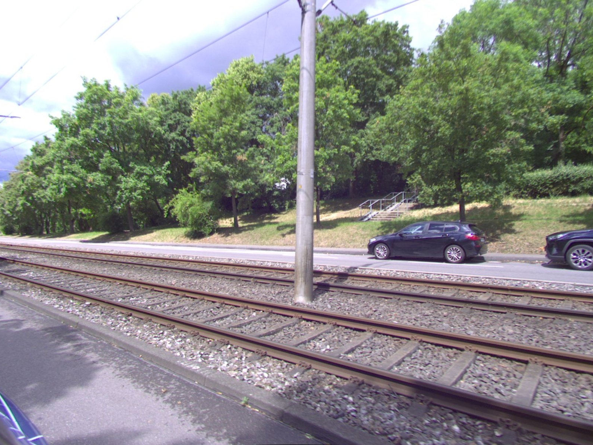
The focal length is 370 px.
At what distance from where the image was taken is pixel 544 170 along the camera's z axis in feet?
69.6

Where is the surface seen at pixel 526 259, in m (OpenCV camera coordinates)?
(7.95, 1.23, 12.71)

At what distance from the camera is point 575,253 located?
10.3 metres

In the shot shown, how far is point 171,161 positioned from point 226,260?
96.5 feet

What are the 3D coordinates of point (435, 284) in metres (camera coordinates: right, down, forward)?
(3.06, 1.34, 8.14)

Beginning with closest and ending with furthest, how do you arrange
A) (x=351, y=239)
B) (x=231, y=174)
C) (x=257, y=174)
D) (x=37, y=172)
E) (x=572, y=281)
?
1. (x=572, y=281)
2. (x=351, y=239)
3. (x=257, y=174)
4. (x=231, y=174)
5. (x=37, y=172)

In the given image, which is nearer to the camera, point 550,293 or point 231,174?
point 550,293

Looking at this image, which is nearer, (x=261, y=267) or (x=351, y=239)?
(x=261, y=267)

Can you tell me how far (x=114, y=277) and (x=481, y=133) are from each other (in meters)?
13.8

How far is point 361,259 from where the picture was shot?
554 inches

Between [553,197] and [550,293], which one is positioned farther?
[553,197]

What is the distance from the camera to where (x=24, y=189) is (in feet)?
146

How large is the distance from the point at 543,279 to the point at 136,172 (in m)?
32.3

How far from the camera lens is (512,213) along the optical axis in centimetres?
2036

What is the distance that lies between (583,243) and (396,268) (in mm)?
5089

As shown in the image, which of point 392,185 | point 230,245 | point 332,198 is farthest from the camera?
point 392,185

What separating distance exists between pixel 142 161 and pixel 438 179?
3049 cm

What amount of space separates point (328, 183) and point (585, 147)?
1035 inches

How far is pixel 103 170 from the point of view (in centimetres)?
3244

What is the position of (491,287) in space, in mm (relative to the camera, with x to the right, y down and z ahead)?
(3949, 1280, 7483)

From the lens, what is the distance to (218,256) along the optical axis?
16.2m

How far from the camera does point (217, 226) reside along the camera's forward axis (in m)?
28.2

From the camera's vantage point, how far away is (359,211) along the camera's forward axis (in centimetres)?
3079
